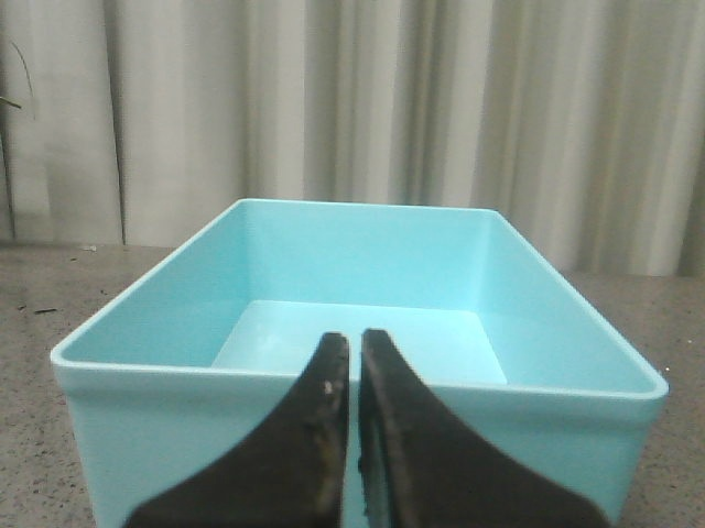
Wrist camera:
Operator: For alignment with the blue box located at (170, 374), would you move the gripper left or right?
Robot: left
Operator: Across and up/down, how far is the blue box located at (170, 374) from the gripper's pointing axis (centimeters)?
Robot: left by 6.8, then down by 4.7
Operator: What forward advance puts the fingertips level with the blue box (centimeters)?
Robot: 7.9
